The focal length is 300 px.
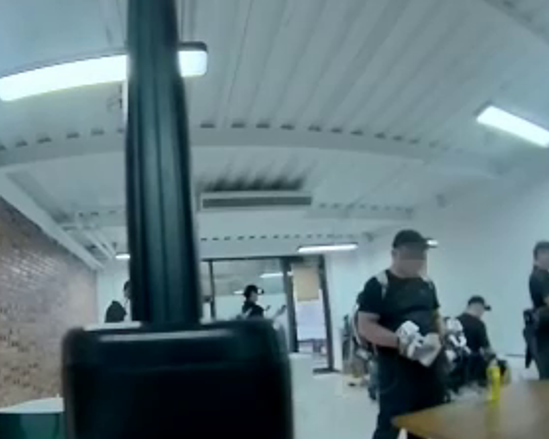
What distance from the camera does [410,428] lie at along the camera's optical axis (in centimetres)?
92.4

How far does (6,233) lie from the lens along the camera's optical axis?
1.763m

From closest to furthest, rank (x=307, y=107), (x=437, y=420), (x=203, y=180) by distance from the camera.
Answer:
(x=437, y=420) < (x=307, y=107) < (x=203, y=180)

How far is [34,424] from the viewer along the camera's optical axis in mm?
1032

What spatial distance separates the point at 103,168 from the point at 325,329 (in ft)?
12.709

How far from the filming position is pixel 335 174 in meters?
3.489

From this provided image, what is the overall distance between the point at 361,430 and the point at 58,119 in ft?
11.489

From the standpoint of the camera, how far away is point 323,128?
2.691 meters

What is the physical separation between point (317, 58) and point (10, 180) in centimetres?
258.3

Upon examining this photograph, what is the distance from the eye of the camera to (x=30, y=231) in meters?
2.194

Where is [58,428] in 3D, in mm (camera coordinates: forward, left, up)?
(1143, 1239, -1225)

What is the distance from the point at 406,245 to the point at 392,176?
7.611 feet

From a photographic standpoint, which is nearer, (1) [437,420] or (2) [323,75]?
(1) [437,420]

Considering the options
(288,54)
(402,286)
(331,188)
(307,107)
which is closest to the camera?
(402,286)

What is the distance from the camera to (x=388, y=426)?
1.350m

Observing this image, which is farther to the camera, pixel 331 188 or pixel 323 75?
pixel 331 188

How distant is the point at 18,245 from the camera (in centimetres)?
194.3

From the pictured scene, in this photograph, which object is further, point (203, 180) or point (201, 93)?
point (203, 180)

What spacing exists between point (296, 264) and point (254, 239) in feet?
2.534

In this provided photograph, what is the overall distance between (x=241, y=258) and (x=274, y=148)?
234.9 cm

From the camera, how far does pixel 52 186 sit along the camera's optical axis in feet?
8.007

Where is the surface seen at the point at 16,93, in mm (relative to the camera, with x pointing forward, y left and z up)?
(1099, 1158, 714)

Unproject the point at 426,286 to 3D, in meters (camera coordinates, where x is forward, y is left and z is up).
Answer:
(1.597, -0.821, -0.315)
